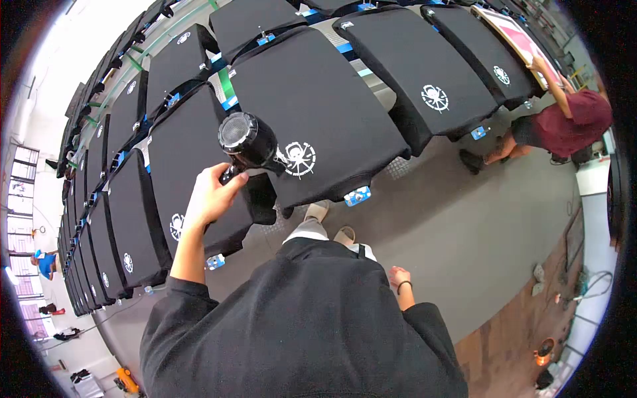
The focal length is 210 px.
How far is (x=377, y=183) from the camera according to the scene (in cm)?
138.2

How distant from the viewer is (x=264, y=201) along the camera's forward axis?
2.144 ft

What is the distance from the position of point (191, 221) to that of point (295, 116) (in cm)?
44.4

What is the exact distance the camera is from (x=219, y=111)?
655 millimetres

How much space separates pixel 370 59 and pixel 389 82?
0.116m

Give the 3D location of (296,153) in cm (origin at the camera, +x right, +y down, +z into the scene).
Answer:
(-4.8, -13.5, 58.3)

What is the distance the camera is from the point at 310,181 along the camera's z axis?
576 millimetres

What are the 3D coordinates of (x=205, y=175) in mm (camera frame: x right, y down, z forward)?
(-177, -39, 304)

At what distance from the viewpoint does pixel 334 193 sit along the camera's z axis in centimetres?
57.6

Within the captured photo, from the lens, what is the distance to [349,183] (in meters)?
0.567

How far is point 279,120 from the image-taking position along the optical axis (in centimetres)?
59.5

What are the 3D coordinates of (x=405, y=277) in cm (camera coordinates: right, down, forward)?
(31.2, 26.4, 60.4)

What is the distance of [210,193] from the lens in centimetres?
29.6

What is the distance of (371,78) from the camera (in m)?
1.245

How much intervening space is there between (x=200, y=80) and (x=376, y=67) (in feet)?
2.410

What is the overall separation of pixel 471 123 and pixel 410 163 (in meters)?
0.777
